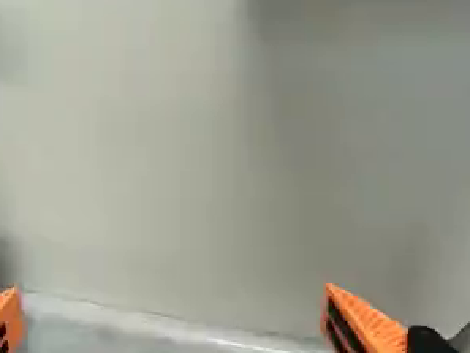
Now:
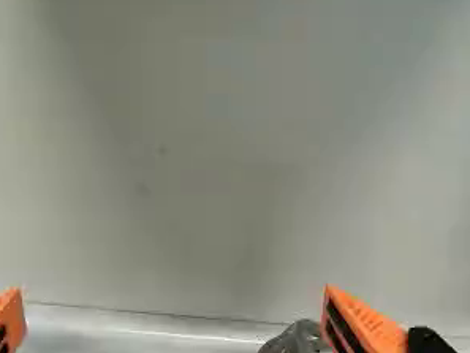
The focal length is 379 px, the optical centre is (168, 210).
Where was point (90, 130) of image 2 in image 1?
[276, 160]
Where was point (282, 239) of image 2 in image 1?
[432, 268]
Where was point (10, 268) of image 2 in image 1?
[174, 286]
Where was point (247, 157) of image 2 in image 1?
[408, 188]
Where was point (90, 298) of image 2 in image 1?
[234, 318]
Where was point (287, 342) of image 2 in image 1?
[463, 339]
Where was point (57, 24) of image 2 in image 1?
[271, 80]
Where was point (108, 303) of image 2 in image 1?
[249, 324]
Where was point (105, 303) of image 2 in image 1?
[246, 324]
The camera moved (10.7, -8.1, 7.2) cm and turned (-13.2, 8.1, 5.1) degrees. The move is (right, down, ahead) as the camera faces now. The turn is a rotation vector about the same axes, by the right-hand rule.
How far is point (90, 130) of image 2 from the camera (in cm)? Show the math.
In image 1: (276, 160)
Lens distortion: small
With the camera's turn undone = (276, 160) rotated by (13.2, -8.1, -5.1) degrees = (216, 62)
Disparity in x = 216 - 90 = 126 px
Pixels from centre = 216 - 168 = 48 px
Depth = (focal length · move right - pixels from centre · move ahead) / disparity = (379 · 10.7 - 48 · 7.2) / 126 = (4055.3 - 345.6) / 126 = 3709.7 / 126 = 29.4 cm
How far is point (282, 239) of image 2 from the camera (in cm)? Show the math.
In image 1: (432, 268)
Lens distortion: small
With the camera's turn undone = (432, 268) rotated by (13.2, -8.1, -5.1) degrees = (359, 160)
Disparity in y = 160 - 239 = -79 px
Pixels from centre = 160 - 210 = -50 px
Depth = (focal length · move down - pixels from centre · move ahead) / disparity = (379 · (-8.1) - (-50) · 7.2) / (-79) = (-3069.9 - (-360)) / (-79) = -2709.9 / (-79) = 34.3 cm
